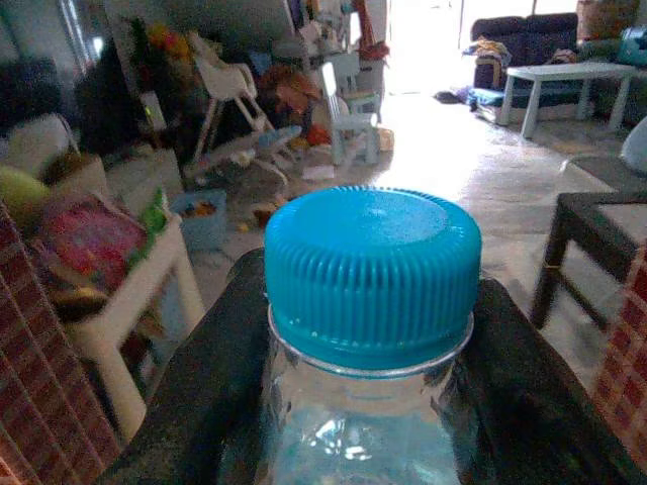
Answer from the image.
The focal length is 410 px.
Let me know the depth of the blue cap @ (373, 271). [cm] 5.7 centimeters
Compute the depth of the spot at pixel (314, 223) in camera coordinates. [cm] 6.6 centimeters
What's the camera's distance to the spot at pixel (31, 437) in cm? 55.8 centimeters
